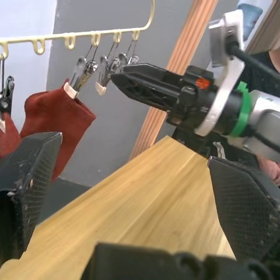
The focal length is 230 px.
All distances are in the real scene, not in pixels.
**Question:** What is the Euclidean distance between the spot at <0, 237> and the spot at <124, 221>? Tell me briefly.
**Answer:** approx 33.8 centimetres

**Question:** What is the Euclidean distance between the spot at <195, 69> and the spot at <128, 193>? Tell me briefly.
**Answer:** approx 28.1 centimetres

**Question:** What is the Euclidean distance between the spot at <178, 211> and the spot at <225, 85>? Tell me briefly.
**Answer:** approx 27.2 centimetres

